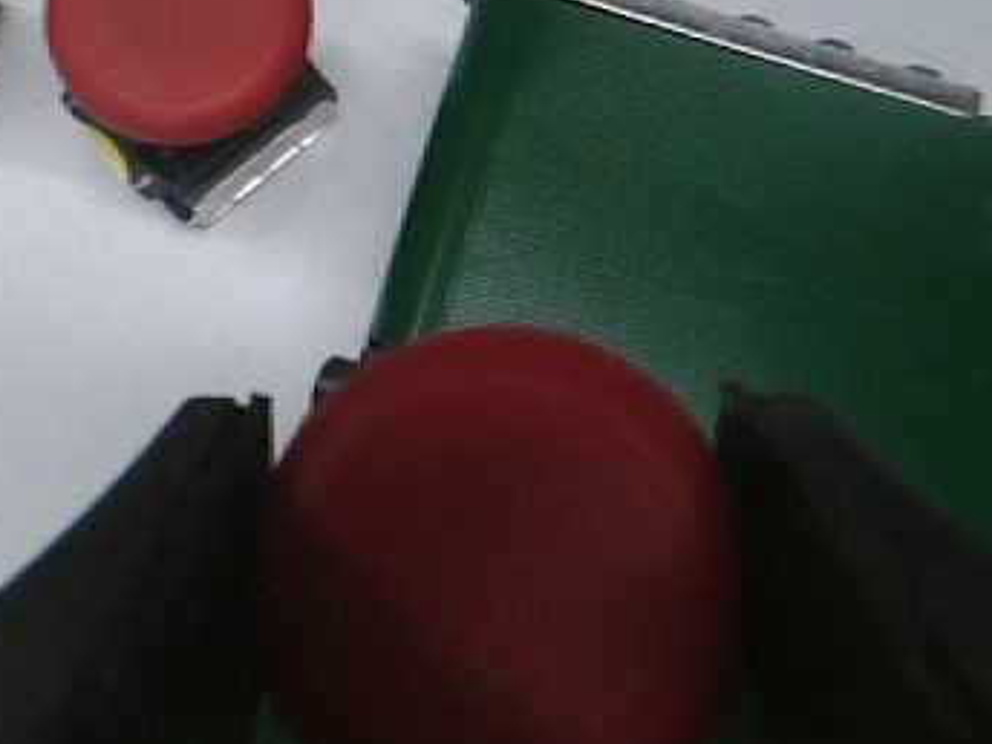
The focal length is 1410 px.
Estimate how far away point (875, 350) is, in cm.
21.0
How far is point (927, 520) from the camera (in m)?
0.098
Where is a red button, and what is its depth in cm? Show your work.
Location: (177, 7)
Edge pixels: (47, 17), (310, 17)
Apparent size = 310 - 47 = 263 px
Actual size ~ 3.8 cm
Depth = focal length * actual size / apparent size = 1410 * 3.8 / 263 = 20.4 cm
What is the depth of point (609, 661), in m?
0.106
